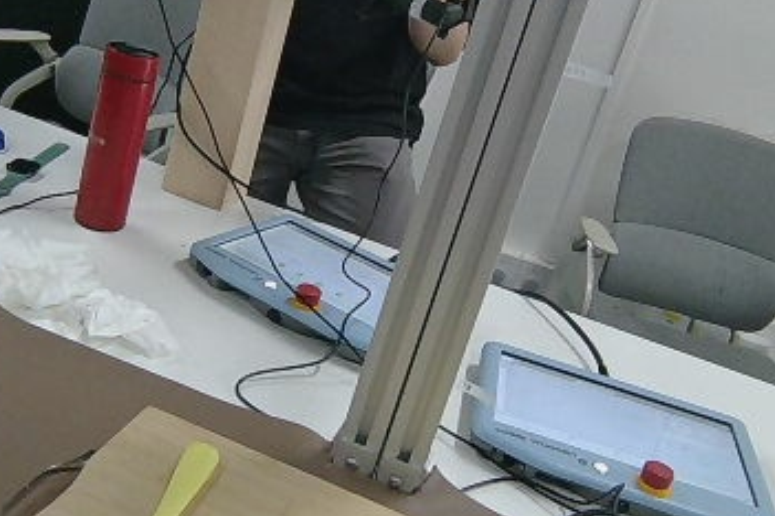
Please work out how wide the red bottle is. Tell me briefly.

Somewhere near 0.06 meters.

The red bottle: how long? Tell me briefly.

Around 0.23 meters long.

